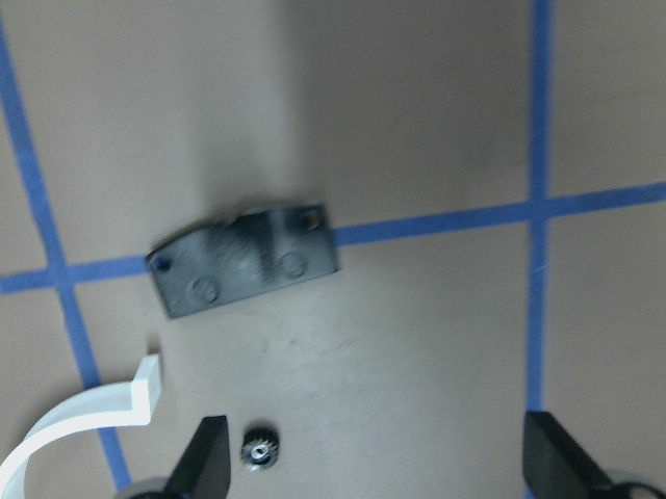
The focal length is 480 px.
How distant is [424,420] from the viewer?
27.9 centimetres

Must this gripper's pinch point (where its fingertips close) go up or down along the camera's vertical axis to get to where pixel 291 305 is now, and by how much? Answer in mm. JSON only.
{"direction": "up", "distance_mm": 29}

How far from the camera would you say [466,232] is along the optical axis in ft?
0.81

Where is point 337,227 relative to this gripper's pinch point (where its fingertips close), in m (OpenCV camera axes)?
(-0.011, -0.070, 0.082)

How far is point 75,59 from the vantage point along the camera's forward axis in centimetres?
21.1

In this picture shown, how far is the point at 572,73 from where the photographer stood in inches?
8.89

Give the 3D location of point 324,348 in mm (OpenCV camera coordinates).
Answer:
(-6, 53, 262)

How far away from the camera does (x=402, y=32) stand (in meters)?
0.22

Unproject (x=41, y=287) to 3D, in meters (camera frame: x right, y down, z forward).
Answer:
(-0.148, 0.018, 0.242)

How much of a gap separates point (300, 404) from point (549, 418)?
161 mm

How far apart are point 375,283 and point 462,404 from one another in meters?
0.09

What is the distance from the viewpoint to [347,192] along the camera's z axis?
23.7 cm

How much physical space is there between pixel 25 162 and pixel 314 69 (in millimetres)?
141

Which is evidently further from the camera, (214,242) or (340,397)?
(340,397)

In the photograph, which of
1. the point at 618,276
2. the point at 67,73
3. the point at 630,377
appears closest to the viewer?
the point at 67,73

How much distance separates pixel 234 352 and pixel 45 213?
115 mm

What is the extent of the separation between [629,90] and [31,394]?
342 mm

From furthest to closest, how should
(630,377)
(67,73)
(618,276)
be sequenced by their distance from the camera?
(630,377) → (618,276) → (67,73)

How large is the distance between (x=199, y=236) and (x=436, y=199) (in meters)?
0.12

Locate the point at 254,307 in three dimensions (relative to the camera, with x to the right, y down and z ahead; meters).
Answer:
(-0.043, 0.029, 0.252)

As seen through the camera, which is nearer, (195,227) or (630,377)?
(195,227)

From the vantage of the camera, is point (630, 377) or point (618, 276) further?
point (630, 377)

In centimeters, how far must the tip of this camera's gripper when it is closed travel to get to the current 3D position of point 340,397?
11.5

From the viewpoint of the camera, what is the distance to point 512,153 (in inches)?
9.28

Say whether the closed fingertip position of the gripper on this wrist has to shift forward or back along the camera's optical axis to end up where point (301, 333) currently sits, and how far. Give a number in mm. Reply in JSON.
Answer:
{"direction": "forward", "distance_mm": 98}

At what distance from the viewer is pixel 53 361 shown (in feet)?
0.83

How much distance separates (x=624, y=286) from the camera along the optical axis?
10.30 inches
